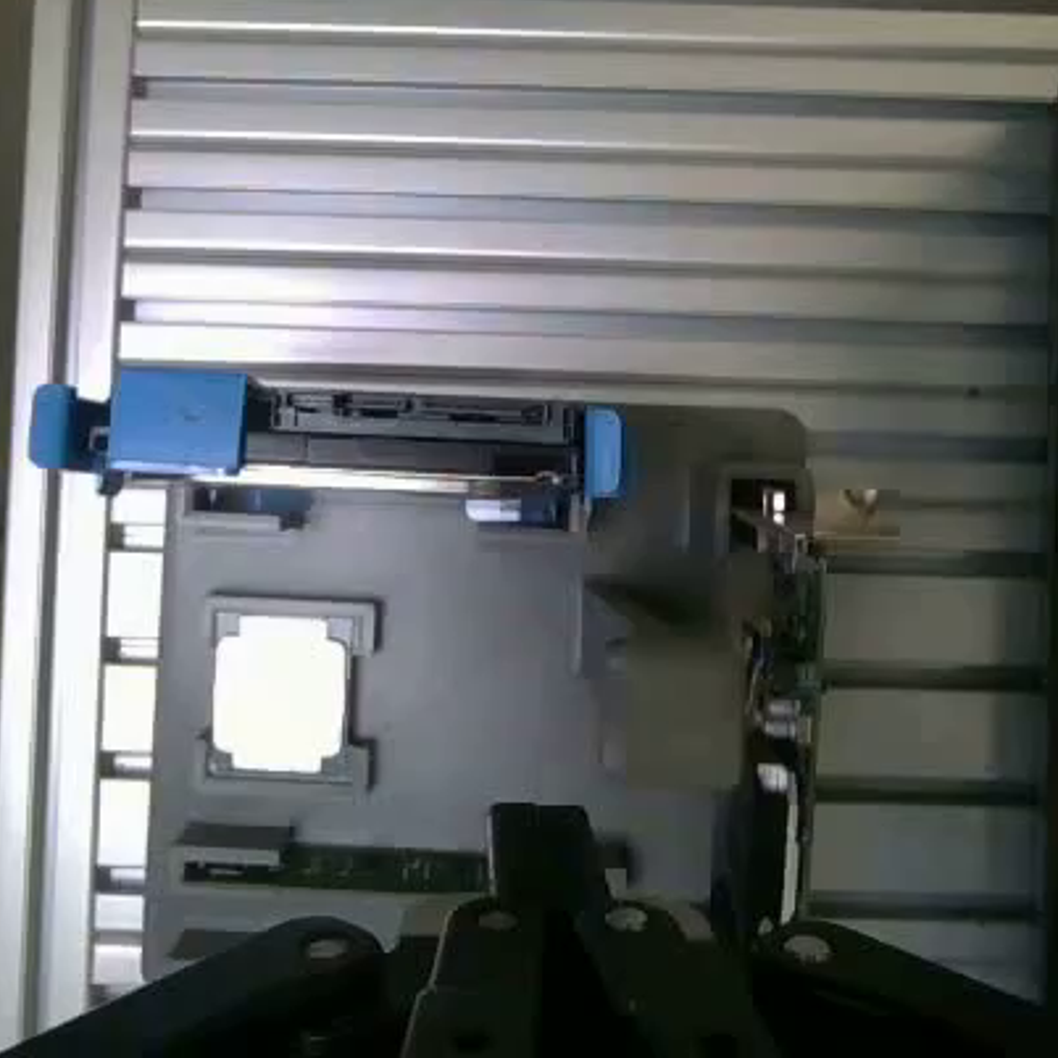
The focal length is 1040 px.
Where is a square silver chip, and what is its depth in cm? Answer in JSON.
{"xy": [277, 690], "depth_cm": 33.9}
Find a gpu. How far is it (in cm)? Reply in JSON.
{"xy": [788, 675], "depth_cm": 28.7}
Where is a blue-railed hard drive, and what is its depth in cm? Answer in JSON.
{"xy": [367, 430], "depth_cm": 20.8}
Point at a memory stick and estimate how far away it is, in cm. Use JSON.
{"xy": [380, 864], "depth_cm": 33.8}
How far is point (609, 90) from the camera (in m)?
0.365
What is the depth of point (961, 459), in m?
0.359
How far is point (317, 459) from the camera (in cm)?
20.5
